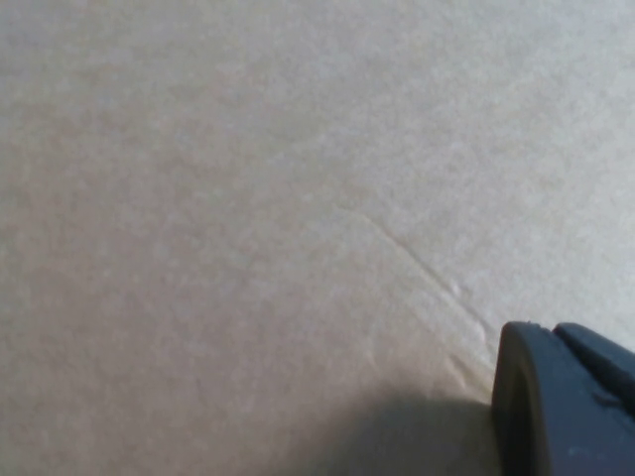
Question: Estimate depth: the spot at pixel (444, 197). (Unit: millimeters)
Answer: 201 millimeters

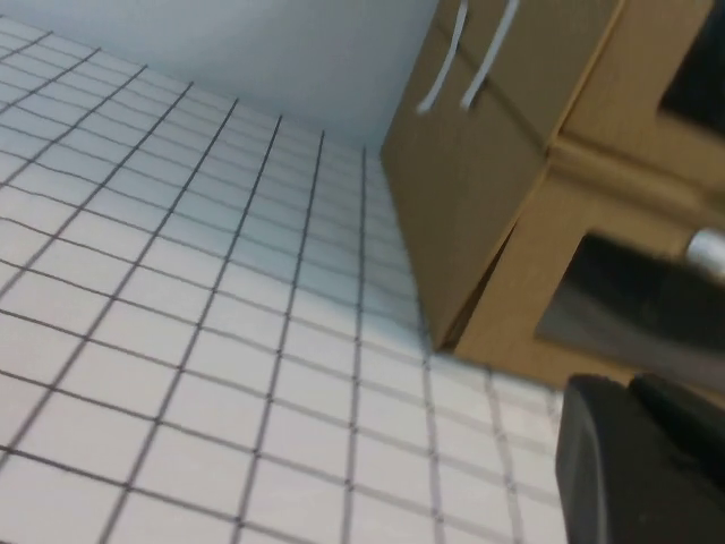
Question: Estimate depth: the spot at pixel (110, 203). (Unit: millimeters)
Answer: 459 millimeters

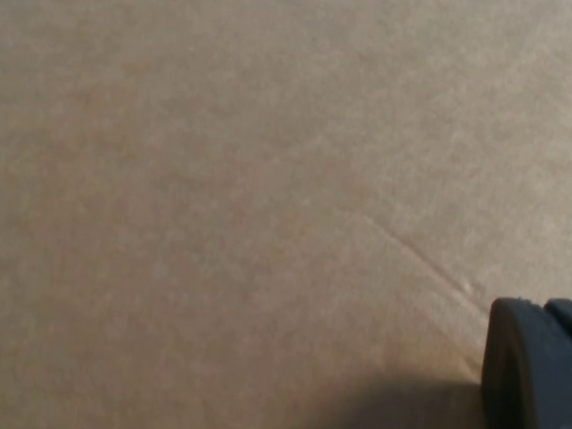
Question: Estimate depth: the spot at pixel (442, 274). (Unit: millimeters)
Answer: 182 millimeters

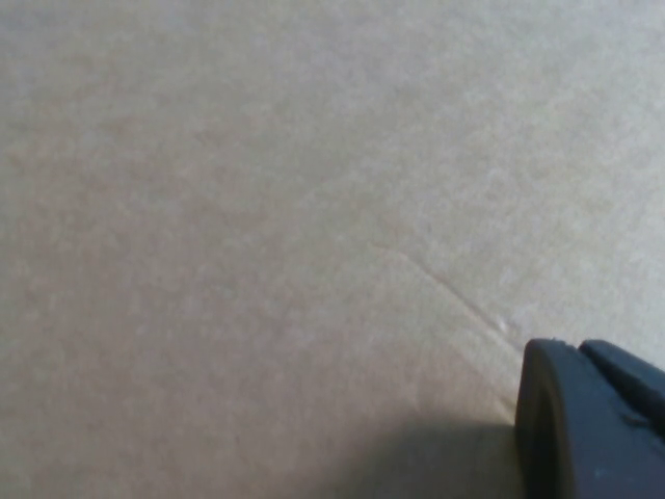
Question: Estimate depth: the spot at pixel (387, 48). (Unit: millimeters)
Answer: 253 millimeters

